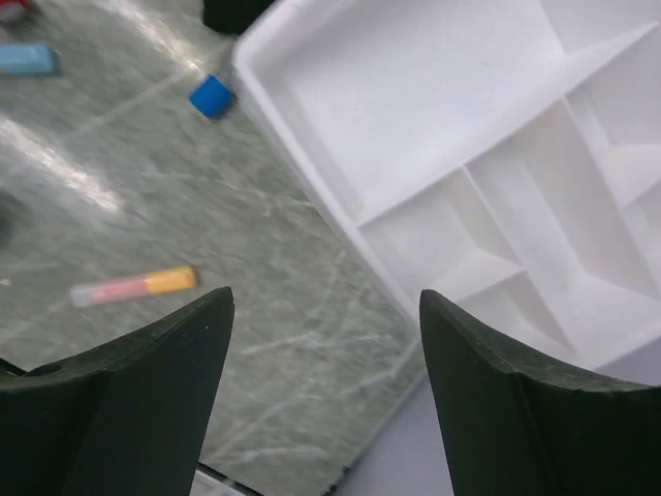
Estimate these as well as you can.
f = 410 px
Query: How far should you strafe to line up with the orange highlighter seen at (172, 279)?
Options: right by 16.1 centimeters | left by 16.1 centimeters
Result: left by 16.1 centimeters
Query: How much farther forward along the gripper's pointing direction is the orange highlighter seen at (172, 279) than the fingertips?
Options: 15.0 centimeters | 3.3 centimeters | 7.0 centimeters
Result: 15.0 centimeters
